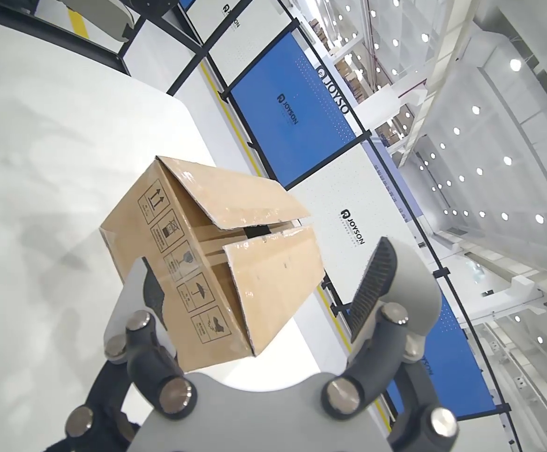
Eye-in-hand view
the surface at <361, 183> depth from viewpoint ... 2.35 metres
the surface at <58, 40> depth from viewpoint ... 0.71 metres
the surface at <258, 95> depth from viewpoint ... 2.69 metres
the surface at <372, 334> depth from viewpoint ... 0.07 metres
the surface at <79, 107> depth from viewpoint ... 0.40 metres
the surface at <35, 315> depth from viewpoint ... 0.23 metres
